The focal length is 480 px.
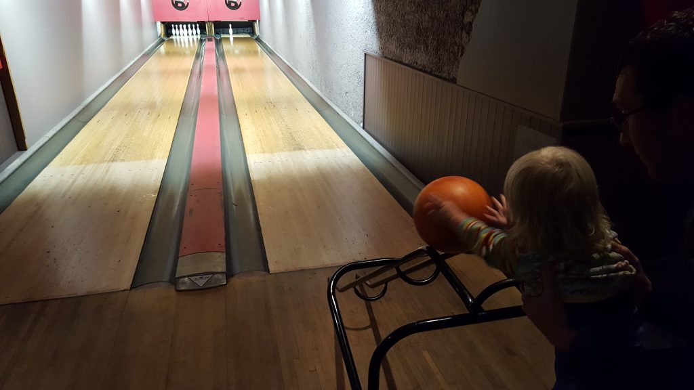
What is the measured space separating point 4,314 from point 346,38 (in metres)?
3.10

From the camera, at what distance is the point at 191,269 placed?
187cm

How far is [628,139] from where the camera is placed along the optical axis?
0.77 metres

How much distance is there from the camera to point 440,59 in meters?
2.29

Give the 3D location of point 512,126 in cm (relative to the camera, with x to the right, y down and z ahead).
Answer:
(59, -24, 171)

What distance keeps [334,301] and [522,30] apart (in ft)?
3.61

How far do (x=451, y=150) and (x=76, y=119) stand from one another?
334 centimetres

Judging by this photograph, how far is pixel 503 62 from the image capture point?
5.74ft

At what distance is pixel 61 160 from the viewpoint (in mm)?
3152

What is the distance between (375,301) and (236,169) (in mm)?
1649

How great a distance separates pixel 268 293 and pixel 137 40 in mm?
7386

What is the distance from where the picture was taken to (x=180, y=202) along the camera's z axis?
255 cm

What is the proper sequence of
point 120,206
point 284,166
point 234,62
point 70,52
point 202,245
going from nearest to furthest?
point 202,245 → point 120,206 → point 284,166 → point 70,52 → point 234,62

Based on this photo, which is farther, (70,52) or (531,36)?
(70,52)

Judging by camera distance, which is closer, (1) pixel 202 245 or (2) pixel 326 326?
(2) pixel 326 326

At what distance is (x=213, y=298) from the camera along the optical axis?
5.65 ft

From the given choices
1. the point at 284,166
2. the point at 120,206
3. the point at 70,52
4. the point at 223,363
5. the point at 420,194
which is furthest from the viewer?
the point at 70,52

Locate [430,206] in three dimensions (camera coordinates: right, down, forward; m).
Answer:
(0.19, 0.03, 1.11)

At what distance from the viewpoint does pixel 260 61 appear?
7.60m

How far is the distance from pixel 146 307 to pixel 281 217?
33.1 inches

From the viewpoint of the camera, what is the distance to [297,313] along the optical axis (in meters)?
1.63

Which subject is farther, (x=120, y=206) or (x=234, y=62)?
(x=234, y=62)

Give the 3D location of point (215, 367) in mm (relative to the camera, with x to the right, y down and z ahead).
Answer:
(-382, 502, 1387)
